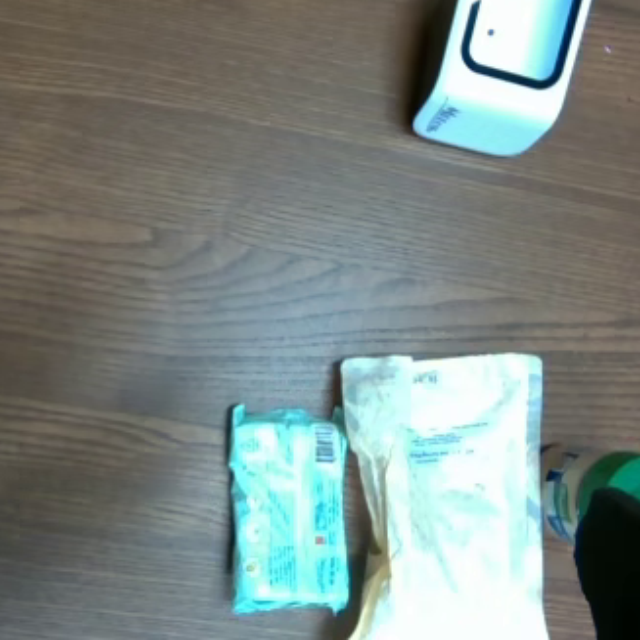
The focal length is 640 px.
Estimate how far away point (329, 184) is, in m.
0.457
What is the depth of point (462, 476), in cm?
41.2
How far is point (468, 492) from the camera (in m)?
0.409
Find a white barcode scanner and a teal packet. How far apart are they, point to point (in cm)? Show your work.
White barcode scanner: at (515, 0), depth ≈ 41.4 cm
Teal packet: at (290, 445), depth ≈ 40.3 cm
Gap in the image plane ≈ 32.3 cm
Depth gap = 41.4 - 40.3 = 1.1 cm
Straight-line distance = √(gap in the image plane² + depth gap²) = √(32.3² + 1.1²) = 32.3 cm
